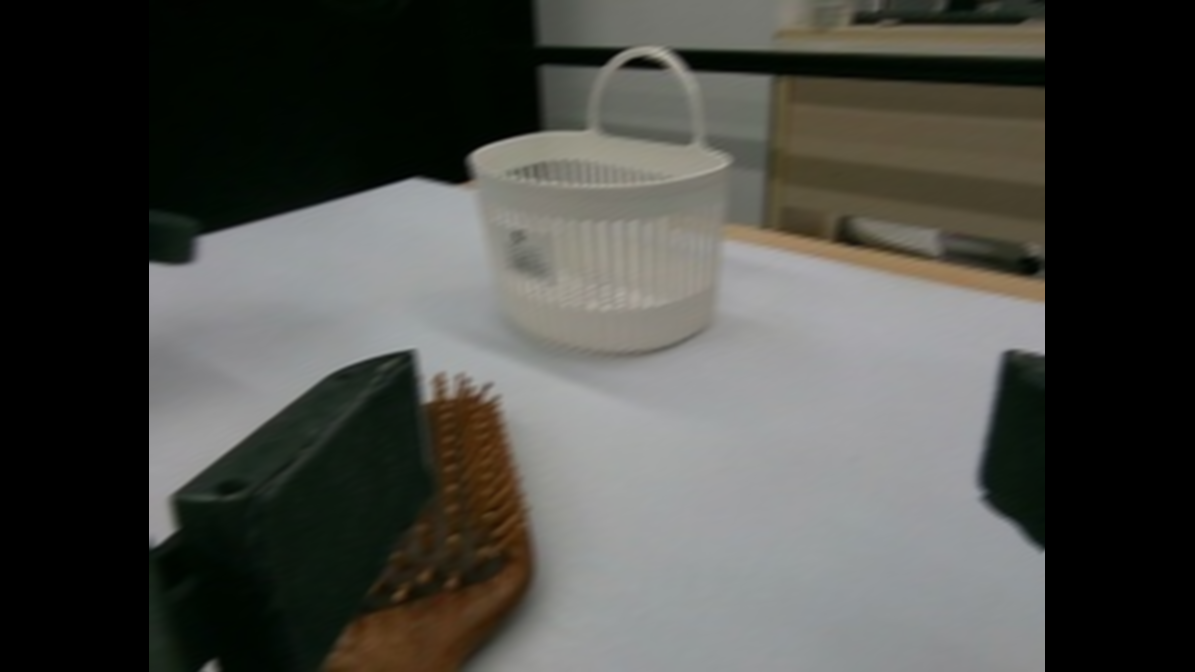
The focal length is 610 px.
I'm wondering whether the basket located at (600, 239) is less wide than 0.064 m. No.
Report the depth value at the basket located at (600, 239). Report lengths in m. From the viewpoint of this photo, the basket located at (600, 239) is 0.316 m away.
